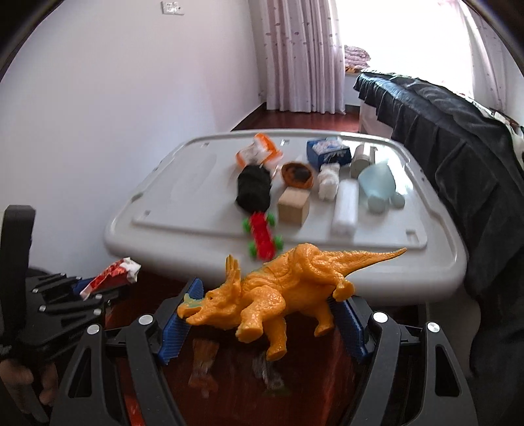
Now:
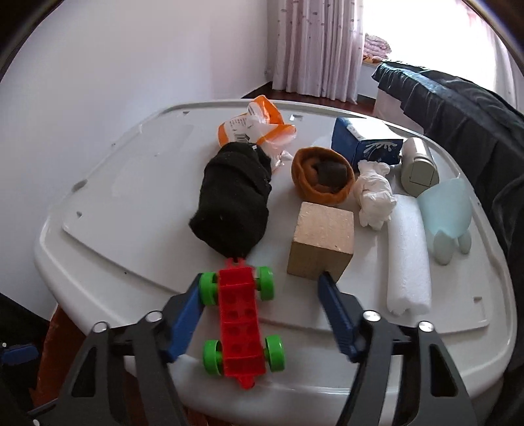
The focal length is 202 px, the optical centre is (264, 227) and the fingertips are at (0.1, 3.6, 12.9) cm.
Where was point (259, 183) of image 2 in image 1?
[265, 182]
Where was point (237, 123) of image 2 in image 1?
[248, 151]
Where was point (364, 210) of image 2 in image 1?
[320, 190]
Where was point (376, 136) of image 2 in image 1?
[330, 149]
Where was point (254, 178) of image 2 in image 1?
[263, 180]
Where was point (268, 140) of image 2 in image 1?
[267, 161]
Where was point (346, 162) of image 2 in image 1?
[309, 168]
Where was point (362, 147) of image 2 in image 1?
[321, 157]
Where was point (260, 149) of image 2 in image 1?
[263, 167]
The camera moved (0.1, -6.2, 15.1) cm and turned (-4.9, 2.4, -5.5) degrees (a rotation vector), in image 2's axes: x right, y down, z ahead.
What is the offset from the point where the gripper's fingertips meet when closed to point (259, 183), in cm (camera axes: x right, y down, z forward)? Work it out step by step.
Match in image 1: (265, 182)
Lens distortion: small
Without the rotation = (265, 182) rotated by (4.9, -2.4, 5.5) degrees = (262, 163)
Shift in y = 163 - 183 = -20 px
Pixels from centre = 163 - 227 = -64 px
Depth = (focal length · move down - pixels from centre · move ahead) / shift = (202 · (-6.2) - (-64) · 15.1) / (-20) = (-1252.4 - (-966.4)) / (-20) = -286 / (-20) = 14.3 cm
Right of the camera = (x - centre x) · depth / focal length = (259 - 264) · 14.3 / 202 = -0.4 cm
Down from the camera = (y - centre y) · depth / focal length = (183 - 227) · 14.3 / 202 = -3.1 cm
From the fingertips = (right, down, depth) - fingertips = (-0.4, -3.1, 14.3) - (0.1, 3.6, 12.9) = (-0.5, -6.7, 1.4) cm
If I closed now, would that point be between the fingertips? no
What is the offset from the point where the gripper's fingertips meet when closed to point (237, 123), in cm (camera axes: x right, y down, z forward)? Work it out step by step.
Match in image 1: (248, 151)
Lens distortion: too large to triangulate
Estimated depth ≈ 22.0 cm
Right of the camera ≈ -3.3 cm
Down from the camera ≈ -12.7 cm
From the fingertips = (right, down, depth) - fingertips = (-3.3, -12.7, 22.0) - (0.1, 3.6, 12.9) = (-3.4, -16.3, 9.1) cm
If I closed now, would that point be between the fingertips? no
